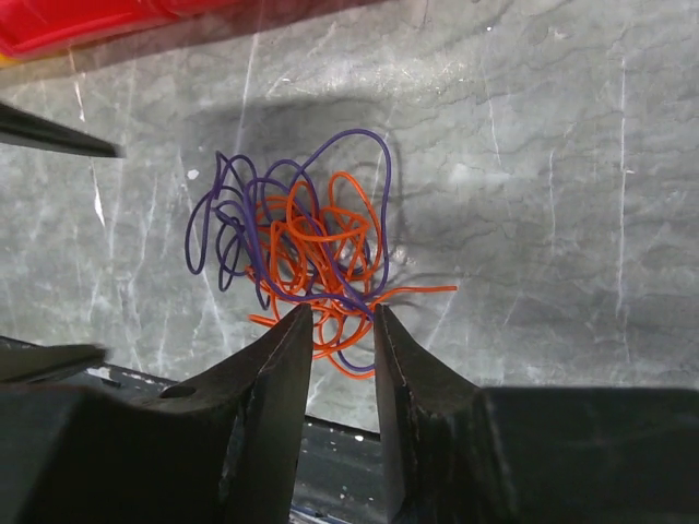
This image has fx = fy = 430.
Point (478, 281) lies at roughly 179 millimeters from the camera.
Point (478, 281) lies at a distance from point (305, 390) of about 89 millimeters.
The image puts point (43, 265) at a depth of 318 millimeters.
The image puts point (162, 164) at a depth of 240 millimeters.
Looking through the camera, point (305, 390) is about 128 millimeters away.
The camera is separated from point (82, 56) by 246 millimeters.
Point (431, 472) sits 49 millimeters from the camera.
From the viewpoint of this photo, point (359, 141) is 186 millimeters away.
